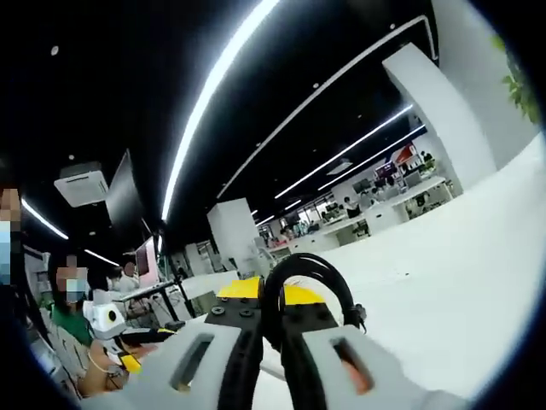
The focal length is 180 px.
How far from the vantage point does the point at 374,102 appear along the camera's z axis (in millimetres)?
2793

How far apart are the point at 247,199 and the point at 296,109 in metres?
3.208

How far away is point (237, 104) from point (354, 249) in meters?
2.414

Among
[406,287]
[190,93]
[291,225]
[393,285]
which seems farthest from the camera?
[291,225]

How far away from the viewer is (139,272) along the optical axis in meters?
0.850

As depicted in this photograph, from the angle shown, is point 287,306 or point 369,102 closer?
point 287,306

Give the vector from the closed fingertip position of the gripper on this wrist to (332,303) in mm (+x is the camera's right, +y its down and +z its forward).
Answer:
(135, 189, 249)

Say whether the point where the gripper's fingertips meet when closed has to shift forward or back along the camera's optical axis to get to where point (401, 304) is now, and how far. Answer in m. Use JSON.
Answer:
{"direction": "forward", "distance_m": 0.095}

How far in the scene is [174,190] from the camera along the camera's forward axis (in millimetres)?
3668

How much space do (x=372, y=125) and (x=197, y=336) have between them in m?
4.769

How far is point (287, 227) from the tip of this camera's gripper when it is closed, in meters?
4.673

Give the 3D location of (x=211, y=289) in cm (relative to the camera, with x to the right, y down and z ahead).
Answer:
(-74.9, 104.2, 194.3)

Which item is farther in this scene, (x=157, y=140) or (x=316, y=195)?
(x=316, y=195)

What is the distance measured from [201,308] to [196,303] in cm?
12.2

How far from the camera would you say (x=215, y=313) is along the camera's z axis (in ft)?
0.228

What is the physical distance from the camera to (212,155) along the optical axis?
3.194 metres

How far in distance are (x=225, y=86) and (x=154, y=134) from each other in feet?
4.207

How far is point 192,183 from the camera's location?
150.53 inches

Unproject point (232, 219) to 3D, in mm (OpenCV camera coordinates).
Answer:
(-1100, 445, 4876)

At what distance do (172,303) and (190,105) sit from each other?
97.09 inches

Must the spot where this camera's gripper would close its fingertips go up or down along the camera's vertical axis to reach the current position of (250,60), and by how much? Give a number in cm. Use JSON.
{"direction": "up", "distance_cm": 177.7}

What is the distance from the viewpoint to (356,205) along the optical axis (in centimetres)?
294.1

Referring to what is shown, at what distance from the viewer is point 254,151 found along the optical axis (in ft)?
11.312

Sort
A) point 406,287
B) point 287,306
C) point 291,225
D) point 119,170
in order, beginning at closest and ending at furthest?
point 287,306, point 406,287, point 119,170, point 291,225

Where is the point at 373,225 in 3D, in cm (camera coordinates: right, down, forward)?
(130.4, 28.7, 207.3)

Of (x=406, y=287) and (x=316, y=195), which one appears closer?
(x=406, y=287)

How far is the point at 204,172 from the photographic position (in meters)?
3.605
